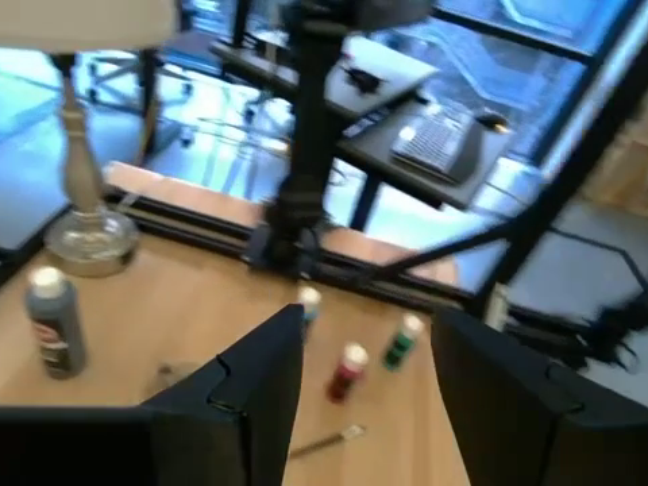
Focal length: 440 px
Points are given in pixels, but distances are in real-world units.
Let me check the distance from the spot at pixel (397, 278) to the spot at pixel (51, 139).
232.2cm

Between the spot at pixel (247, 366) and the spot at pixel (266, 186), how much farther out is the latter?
241.9cm

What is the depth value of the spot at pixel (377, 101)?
110.9cm

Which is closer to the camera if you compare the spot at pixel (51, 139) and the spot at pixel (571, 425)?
The spot at pixel (571, 425)

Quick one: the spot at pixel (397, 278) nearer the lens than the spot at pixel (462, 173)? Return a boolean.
True

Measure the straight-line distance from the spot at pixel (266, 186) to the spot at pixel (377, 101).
145.6cm

